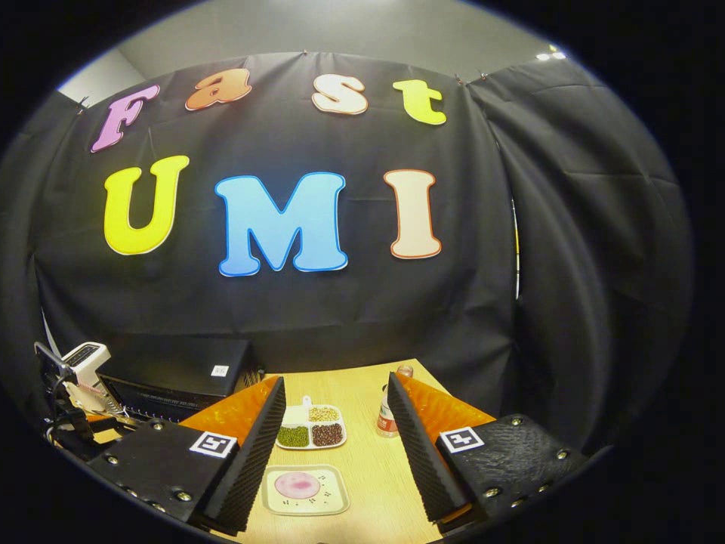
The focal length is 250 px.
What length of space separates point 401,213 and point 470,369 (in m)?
0.631

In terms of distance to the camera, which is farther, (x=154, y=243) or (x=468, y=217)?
(x=468, y=217)

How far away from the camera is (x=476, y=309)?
0.702 meters

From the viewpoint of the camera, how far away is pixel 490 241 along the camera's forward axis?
0.675 m

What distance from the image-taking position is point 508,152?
1.994 ft

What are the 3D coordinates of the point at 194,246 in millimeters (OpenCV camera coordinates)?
(-424, -77, 504)

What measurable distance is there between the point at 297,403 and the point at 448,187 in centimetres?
79.3

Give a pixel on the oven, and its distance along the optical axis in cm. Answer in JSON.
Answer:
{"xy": [178, 370], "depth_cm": 31.8}

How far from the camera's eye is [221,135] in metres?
0.467

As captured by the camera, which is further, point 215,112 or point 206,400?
point 215,112

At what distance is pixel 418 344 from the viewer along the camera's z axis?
28.52 inches

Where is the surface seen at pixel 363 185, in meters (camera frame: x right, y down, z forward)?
(0.008, -0.255, 0.594)

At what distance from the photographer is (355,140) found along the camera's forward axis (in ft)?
1.865

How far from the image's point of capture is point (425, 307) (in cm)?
70.0

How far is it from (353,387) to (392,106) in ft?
3.102

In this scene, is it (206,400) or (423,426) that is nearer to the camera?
(423,426)

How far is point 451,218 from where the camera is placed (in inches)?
26.23

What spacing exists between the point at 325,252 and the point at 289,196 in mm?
185
